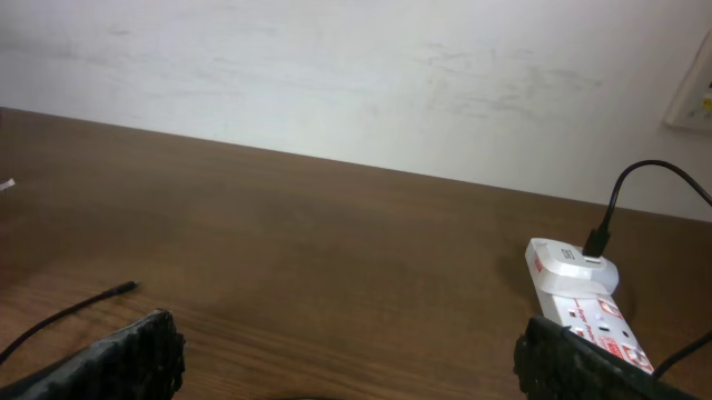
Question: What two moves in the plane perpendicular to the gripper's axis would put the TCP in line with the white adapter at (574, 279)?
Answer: To line the gripper up with the white adapter at (574, 279) in its own frame, it should move 20 cm to the right and 13 cm down.

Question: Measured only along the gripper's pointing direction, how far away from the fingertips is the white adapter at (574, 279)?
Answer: 20 cm.

